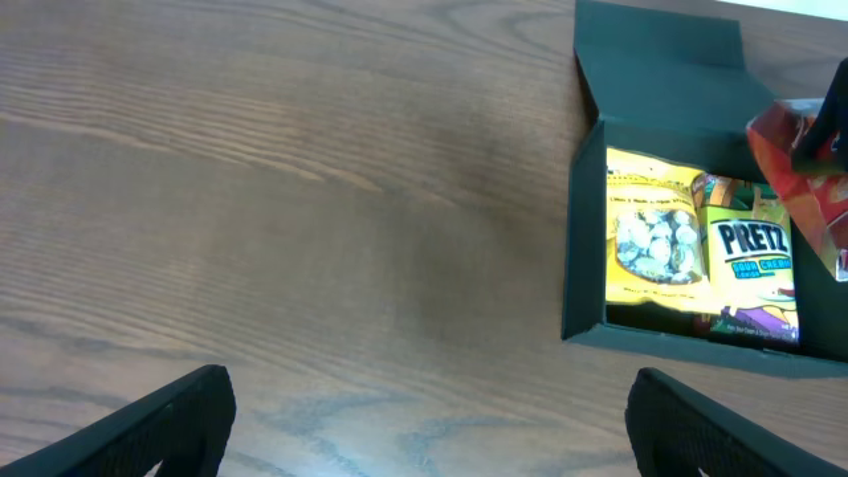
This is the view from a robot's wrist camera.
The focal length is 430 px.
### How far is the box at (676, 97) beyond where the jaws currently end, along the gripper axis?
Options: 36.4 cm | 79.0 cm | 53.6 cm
36.4 cm

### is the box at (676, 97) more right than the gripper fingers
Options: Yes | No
Yes

